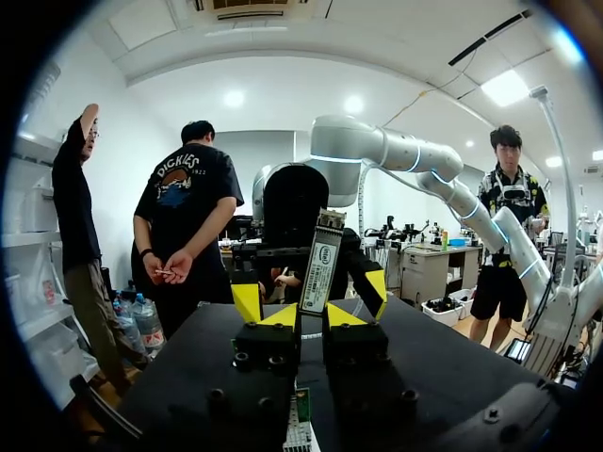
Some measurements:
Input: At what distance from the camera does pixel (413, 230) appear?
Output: Maybe 205.3 cm.
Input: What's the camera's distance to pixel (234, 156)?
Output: Roughly 282.6 cm from the viewpoint.
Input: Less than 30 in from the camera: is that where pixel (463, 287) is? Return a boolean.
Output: False
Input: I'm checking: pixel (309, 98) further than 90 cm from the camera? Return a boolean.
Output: True
